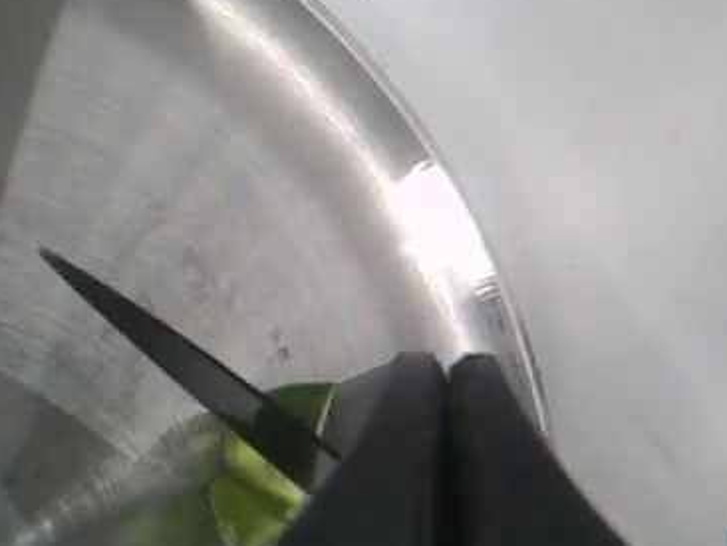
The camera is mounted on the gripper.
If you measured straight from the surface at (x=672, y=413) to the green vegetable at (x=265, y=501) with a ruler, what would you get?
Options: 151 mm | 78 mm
151 mm
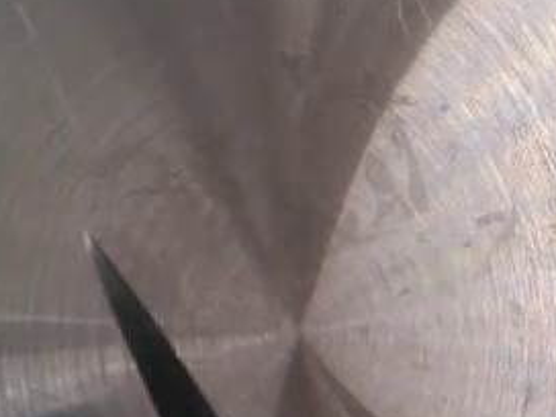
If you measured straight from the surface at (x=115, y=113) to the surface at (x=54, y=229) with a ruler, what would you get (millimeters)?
21 mm.
